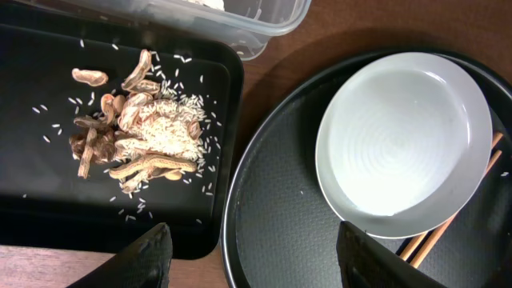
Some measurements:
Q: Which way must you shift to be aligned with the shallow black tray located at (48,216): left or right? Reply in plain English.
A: In the photo, the shallow black tray located at (48,216) is found to the left of the gripper.
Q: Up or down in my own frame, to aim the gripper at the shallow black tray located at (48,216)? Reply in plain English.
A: For pointing at the shallow black tray located at (48,216), the required vertical shift in the tool frame is down.
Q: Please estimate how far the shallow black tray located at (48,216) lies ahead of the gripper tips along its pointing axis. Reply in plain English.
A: Moving straight along its axis, the tool tip reaches the level of the shallow black tray located at (48,216) after 12.0 cm.
